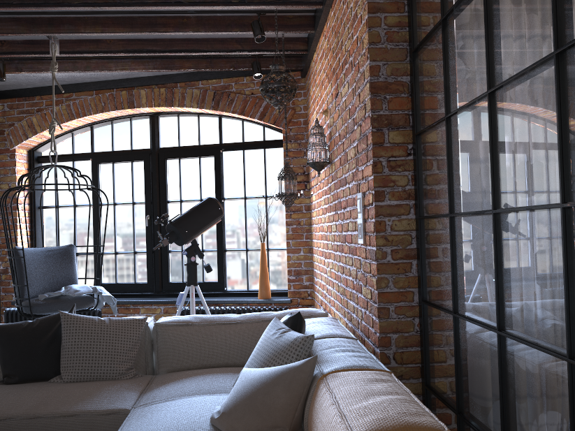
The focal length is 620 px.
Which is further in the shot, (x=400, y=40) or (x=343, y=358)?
(x=400, y=40)

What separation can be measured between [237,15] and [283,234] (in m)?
39.8

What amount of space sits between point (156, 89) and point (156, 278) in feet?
6.27

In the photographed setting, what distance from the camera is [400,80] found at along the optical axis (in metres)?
2.84

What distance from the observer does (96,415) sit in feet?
9.27

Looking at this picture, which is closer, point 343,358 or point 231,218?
point 343,358

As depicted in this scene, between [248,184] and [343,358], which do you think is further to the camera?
[248,184]

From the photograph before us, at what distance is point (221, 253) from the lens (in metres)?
6.23

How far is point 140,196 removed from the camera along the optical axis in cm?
4372

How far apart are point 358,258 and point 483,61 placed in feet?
4.89

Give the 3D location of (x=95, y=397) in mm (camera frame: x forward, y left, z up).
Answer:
(2973, 919, -872)

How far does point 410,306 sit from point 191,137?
4255 cm

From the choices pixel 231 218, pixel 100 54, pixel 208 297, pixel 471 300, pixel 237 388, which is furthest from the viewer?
pixel 231 218

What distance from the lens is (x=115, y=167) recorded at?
143ft

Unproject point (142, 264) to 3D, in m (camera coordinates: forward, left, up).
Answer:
(43.58, 10.14, -3.43)

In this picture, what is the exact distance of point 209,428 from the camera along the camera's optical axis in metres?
2.33

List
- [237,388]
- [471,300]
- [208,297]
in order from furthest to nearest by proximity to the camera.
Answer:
[208,297] → [237,388] → [471,300]

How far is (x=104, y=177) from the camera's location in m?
43.3

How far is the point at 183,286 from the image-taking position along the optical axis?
20.8 feet

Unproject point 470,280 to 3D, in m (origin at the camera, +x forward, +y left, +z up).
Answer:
(2.18, -0.65, -0.23)

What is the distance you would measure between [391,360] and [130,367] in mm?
1463

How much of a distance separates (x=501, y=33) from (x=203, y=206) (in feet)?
12.0

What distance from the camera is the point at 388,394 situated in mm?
1892
